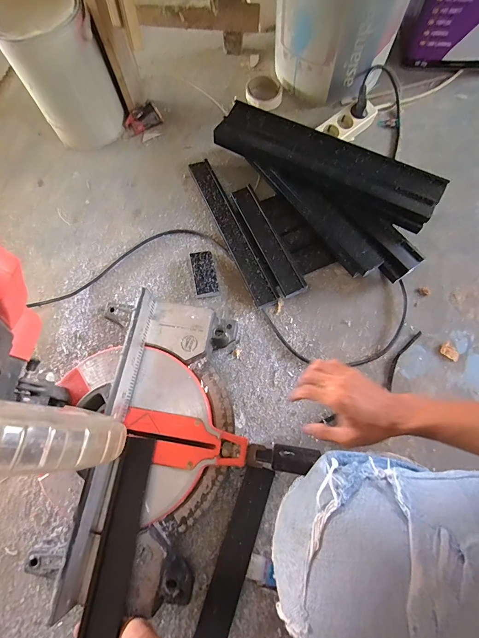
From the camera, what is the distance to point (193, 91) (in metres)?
0.825

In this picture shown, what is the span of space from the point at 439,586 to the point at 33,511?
0.589 meters

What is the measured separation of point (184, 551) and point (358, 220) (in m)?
0.650

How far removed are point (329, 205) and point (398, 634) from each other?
0.618 m

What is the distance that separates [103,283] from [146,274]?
8.8 centimetres

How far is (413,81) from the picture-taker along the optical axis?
2.698ft

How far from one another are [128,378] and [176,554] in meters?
0.282

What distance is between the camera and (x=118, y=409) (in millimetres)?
476

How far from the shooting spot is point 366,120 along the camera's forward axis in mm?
725

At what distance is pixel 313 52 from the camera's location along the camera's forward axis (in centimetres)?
70.0

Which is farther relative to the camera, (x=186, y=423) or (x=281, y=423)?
(x=281, y=423)

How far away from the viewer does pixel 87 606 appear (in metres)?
0.402

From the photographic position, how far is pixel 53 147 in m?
0.769

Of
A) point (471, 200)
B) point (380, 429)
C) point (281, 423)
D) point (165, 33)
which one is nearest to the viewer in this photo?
point (380, 429)

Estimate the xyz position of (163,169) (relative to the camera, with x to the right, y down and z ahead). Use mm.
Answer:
(-176, -345, 753)

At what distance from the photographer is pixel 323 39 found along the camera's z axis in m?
0.668

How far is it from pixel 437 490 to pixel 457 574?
55 millimetres

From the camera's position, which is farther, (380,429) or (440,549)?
(380,429)

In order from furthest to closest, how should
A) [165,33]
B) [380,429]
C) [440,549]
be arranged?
[165,33], [380,429], [440,549]

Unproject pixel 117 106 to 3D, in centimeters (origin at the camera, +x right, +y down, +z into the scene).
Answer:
(-27.9, -48.7, 74.6)

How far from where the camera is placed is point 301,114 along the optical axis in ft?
2.670

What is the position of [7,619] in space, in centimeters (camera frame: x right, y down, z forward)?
(-34.6, 44.8, 48.6)

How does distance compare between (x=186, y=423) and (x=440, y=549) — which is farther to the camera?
(x=186, y=423)
